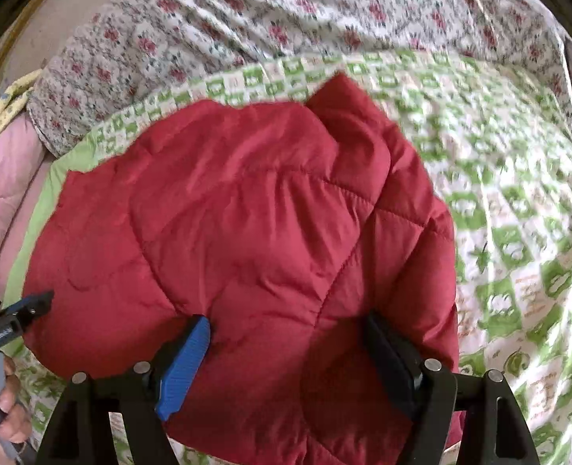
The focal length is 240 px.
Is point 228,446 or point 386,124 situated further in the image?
point 386,124

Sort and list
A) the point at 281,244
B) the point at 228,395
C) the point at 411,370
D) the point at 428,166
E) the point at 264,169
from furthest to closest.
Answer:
the point at 428,166 → the point at 264,169 → the point at 281,244 → the point at 228,395 → the point at 411,370

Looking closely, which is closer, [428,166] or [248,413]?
[248,413]

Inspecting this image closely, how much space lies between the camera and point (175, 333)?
0.350ft

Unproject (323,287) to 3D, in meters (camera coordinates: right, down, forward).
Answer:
(0.017, 0.026, 0.111)

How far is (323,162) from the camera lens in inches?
5.59

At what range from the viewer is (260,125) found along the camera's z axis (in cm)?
16.8

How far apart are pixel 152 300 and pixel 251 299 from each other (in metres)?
0.059

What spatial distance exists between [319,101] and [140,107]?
0.475m

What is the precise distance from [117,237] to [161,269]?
0.152 feet

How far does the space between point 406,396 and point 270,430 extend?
5.8 cm

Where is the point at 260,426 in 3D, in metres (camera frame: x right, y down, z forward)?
(-0.011, 0.080, 0.078)

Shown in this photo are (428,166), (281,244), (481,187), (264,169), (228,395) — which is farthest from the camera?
(428,166)

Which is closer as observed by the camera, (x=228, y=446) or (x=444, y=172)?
(x=228, y=446)

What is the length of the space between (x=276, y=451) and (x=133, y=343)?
0.297 ft

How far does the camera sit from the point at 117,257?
5.05 inches

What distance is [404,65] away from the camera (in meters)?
0.336

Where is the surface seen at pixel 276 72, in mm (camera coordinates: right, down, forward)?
(-18, -307, 395)

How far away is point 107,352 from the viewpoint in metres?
0.097

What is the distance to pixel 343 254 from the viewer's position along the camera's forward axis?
11.6cm

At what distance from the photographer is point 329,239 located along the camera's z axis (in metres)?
0.118

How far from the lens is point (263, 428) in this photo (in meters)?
0.077

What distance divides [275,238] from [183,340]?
0.064m
